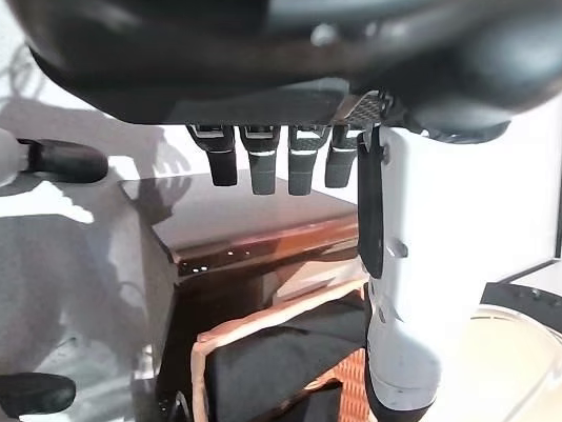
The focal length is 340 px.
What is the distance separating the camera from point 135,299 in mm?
620

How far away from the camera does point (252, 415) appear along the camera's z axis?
32.3 cm

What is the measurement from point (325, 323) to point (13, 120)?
0.537m

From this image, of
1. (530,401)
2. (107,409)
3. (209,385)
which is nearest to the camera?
(209,385)

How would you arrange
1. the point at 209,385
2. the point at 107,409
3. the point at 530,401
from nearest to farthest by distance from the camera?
the point at 209,385 < the point at 530,401 < the point at 107,409

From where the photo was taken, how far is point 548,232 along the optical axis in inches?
60.20

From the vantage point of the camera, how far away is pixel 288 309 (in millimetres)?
349

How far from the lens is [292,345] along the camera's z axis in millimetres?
347

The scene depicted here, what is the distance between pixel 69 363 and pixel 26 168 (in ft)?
1.082

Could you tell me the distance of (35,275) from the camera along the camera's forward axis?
0.533 meters

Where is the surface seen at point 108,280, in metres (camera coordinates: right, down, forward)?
(-0.304, 0.123, 0.593)

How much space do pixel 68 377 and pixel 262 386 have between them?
1.413ft

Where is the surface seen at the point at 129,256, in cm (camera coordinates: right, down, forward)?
(-27.5, 8.2, 61.0)

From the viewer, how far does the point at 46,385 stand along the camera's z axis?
52.0 cm

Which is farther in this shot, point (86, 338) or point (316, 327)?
point (86, 338)

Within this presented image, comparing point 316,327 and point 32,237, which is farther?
point 32,237

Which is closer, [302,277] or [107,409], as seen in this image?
[302,277]

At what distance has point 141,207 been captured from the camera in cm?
44.2

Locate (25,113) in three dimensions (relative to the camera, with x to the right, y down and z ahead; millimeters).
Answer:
(-387, -148, 511)

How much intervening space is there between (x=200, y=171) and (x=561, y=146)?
5.339 feet

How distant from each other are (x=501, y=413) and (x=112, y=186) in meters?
0.689

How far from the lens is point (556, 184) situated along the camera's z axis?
1.497 metres

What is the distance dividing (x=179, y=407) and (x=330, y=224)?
0.288m
